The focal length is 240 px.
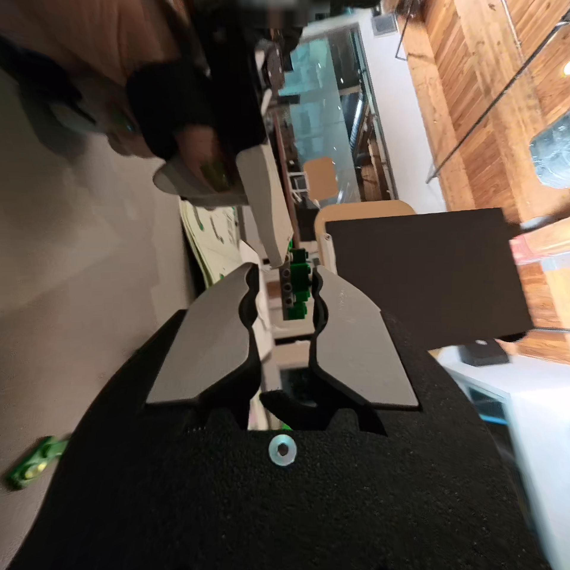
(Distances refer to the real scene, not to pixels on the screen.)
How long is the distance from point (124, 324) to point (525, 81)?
422.9cm

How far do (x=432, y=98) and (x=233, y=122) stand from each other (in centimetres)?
549.4

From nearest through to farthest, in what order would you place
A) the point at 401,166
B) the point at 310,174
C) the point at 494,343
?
1. the point at 310,174
2. the point at 494,343
3. the point at 401,166

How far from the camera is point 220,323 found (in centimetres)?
8.6

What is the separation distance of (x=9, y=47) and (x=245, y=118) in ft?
0.40

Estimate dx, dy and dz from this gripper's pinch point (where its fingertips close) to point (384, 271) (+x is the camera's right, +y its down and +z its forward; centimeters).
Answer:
(20.3, -1.7, 34.3)

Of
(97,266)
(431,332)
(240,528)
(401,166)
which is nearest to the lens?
(240,528)

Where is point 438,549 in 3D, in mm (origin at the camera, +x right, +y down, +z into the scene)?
(24, 42, 38)

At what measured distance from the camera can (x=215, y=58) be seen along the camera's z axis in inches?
3.44

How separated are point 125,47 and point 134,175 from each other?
110 millimetres

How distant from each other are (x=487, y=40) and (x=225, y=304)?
4451mm

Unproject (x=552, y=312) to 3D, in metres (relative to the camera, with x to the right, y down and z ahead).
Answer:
(3.115, 0.323, 2.783)

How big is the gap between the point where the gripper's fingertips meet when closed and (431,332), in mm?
464

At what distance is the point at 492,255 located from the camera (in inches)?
21.18

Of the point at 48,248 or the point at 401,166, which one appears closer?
the point at 48,248

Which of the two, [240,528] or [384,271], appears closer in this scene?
[240,528]

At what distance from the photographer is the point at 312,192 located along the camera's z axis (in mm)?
1943

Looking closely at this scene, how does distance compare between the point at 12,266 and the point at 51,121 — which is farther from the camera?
the point at 51,121

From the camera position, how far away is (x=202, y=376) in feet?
0.22

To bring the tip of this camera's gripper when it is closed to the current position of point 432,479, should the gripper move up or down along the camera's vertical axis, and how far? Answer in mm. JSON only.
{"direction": "down", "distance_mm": 47}

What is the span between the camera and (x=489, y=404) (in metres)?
2.97

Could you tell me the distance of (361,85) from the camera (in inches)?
170.65

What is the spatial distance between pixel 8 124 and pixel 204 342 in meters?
0.14

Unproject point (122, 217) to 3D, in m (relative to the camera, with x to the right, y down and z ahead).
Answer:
(-0.114, -0.047, 0.168)

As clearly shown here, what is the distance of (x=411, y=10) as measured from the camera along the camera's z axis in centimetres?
415.9

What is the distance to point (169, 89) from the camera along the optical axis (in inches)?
3.64

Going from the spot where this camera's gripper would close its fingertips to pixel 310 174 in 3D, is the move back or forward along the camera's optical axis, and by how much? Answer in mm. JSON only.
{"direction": "forward", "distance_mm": 1805}
